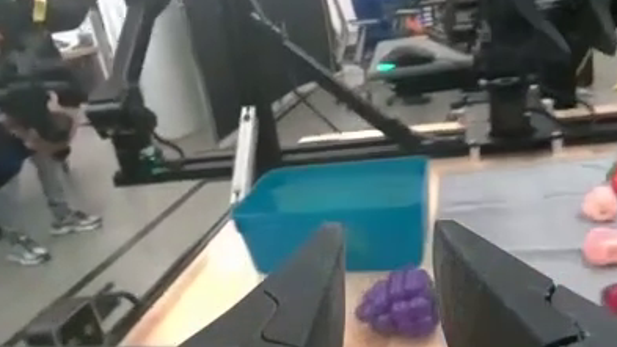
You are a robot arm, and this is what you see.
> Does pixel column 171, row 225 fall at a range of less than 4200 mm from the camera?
Yes.
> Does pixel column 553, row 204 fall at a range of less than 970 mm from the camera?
Yes.
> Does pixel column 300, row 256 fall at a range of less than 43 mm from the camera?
No.
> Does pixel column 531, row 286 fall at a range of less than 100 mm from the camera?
Yes.
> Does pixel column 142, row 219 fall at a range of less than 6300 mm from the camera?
Yes.
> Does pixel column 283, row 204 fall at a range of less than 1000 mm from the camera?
Yes.
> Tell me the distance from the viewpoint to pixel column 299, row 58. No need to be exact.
714 mm.
